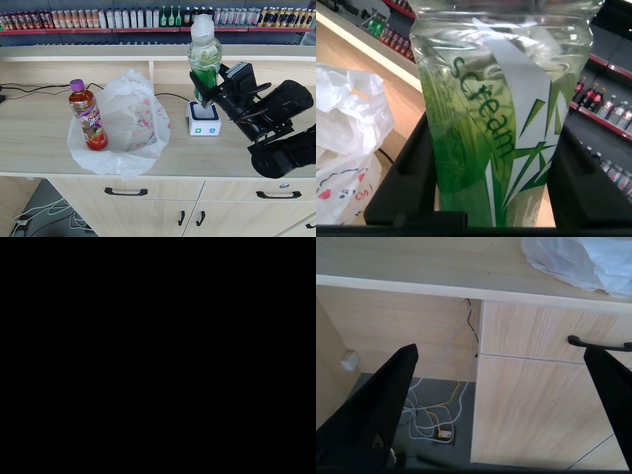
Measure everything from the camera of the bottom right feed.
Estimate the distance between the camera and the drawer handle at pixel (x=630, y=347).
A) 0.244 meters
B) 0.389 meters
B

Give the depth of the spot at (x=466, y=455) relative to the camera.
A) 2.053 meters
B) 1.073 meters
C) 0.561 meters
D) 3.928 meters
B

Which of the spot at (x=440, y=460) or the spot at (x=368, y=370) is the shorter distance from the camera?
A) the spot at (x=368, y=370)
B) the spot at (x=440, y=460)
B

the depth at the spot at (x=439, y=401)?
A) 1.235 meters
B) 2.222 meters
A

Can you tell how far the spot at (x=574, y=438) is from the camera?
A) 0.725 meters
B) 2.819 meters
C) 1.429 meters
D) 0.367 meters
A

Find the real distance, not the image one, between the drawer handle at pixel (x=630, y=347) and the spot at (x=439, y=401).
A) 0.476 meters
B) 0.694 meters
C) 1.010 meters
C

